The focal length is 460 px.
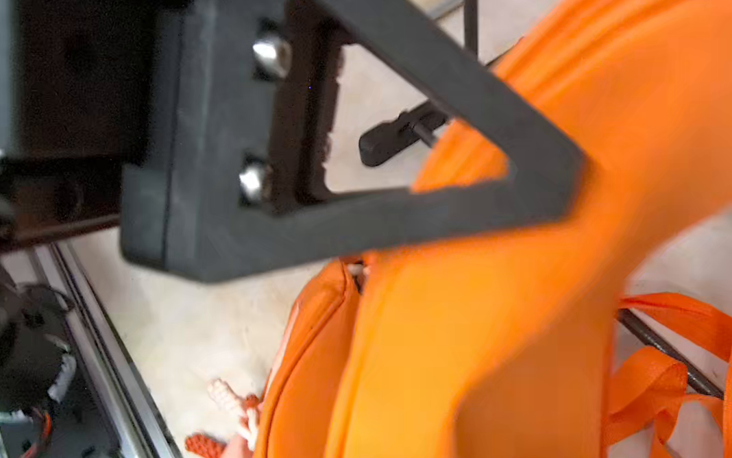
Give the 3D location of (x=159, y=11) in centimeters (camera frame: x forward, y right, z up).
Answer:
(9.0, -3.4, 3.4)

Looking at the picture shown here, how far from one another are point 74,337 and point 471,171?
0.46 metres

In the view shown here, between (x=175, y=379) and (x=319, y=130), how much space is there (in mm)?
377

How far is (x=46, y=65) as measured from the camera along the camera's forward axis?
0.07 meters

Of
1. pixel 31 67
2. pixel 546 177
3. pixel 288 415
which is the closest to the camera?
pixel 31 67

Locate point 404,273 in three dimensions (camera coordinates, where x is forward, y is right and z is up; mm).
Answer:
(106, 10, -10)

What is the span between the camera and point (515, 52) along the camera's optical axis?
102 millimetres

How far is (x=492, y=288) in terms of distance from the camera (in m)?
0.10

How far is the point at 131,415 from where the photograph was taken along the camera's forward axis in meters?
0.41

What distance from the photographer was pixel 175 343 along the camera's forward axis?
17.21 inches

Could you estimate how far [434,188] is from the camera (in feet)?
0.31

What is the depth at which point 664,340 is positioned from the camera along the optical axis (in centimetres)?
34.8

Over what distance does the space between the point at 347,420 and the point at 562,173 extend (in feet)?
0.24

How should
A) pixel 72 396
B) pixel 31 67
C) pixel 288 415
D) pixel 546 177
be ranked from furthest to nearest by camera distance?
pixel 72 396 → pixel 288 415 → pixel 546 177 → pixel 31 67

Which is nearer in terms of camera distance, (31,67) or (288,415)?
(31,67)

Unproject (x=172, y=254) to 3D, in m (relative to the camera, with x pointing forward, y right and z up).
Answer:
(0.093, -0.036, -0.005)

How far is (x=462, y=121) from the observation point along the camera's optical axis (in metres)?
0.10

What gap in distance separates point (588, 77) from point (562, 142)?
15 millimetres

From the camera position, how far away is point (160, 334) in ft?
1.46

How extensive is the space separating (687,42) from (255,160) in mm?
94

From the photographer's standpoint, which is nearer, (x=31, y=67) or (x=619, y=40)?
(x=31, y=67)

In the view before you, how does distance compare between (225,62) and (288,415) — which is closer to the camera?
(225,62)

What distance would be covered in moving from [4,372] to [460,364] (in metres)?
0.40
